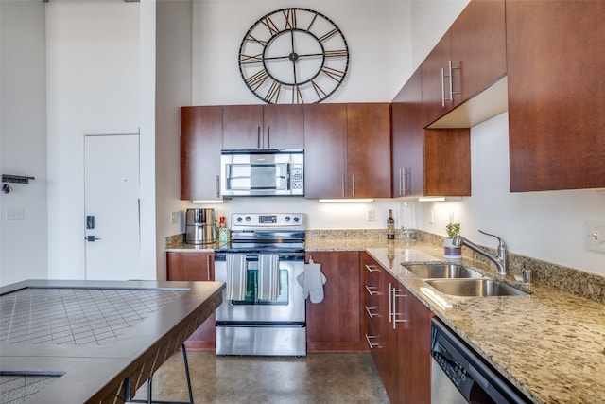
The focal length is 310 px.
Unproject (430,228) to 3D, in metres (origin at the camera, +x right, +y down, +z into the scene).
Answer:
(1.15, 0.24, 2.80)

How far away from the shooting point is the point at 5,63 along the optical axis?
298 cm

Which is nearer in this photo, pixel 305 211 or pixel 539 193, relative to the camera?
pixel 539 193

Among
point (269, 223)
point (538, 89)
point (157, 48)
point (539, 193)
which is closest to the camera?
point (538, 89)

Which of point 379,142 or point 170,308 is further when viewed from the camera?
point 379,142

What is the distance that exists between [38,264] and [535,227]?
4.26 meters

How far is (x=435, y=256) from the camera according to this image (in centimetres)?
216

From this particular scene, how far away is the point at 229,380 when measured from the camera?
2256mm

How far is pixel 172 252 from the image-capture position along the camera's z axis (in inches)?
104

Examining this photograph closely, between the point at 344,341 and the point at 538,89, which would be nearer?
the point at 538,89

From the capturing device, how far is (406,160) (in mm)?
2477

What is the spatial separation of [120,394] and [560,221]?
1.70 m

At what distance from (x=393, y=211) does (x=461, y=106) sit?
1.77m

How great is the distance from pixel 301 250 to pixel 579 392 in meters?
2.06

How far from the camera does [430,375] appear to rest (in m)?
1.20

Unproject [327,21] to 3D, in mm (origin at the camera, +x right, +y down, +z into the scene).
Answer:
(262, -1886, 3270)

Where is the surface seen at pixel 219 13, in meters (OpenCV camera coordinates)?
(-0.87, -1.98, 3.29)

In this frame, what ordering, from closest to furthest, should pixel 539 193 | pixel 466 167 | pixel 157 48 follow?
pixel 539 193 < pixel 466 167 < pixel 157 48

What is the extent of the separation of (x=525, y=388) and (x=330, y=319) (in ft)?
6.74

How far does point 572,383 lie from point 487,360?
7.4 inches

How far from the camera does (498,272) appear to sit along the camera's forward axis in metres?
1.64

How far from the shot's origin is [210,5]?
330 cm

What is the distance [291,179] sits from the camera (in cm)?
289
